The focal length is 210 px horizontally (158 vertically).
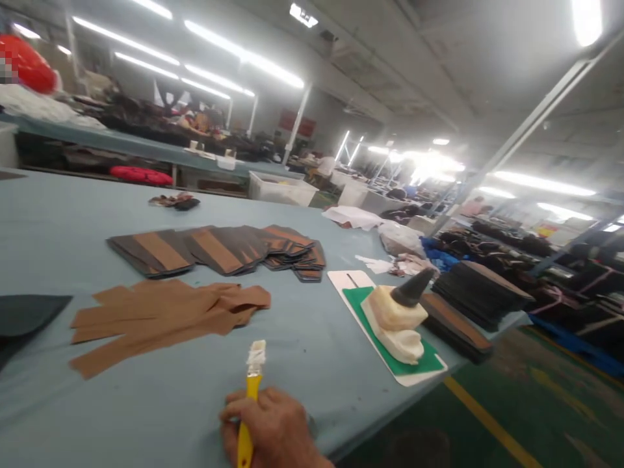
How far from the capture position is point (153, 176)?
184.5 cm

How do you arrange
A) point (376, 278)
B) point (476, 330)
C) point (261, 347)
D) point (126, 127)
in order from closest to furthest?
point (261, 347), point (476, 330), point (376, 278), point (126, 127)

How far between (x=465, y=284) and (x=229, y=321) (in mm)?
760

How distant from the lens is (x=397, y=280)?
771 mm

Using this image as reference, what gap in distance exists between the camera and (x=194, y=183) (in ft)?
9.428

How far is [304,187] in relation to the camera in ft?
8.066

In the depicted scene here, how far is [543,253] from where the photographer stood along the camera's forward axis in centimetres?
269.4

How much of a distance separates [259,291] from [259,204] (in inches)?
29.87

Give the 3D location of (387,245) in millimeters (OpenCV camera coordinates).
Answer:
(386, 79, 1018)

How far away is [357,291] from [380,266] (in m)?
0.259

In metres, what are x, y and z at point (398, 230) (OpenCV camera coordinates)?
(0.460, -0.024, 1.055)

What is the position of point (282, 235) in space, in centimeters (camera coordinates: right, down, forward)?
(-10.2, 0.6, 74.2)

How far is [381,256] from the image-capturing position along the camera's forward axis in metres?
0.962

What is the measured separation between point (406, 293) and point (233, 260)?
0.475 meters

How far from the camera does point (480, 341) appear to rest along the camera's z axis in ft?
1.600

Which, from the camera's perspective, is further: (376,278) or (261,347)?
(376,278)

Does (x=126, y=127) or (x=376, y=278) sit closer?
(x=376, y=278)

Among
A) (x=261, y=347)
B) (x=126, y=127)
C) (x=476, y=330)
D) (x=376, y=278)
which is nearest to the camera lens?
(x=261, y=347)

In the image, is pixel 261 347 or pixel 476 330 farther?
pixel 476 330

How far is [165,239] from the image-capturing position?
621 mm

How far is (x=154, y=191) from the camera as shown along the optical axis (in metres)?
0.976

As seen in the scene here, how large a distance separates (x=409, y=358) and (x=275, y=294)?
35.7 centimetres

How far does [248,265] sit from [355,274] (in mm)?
370
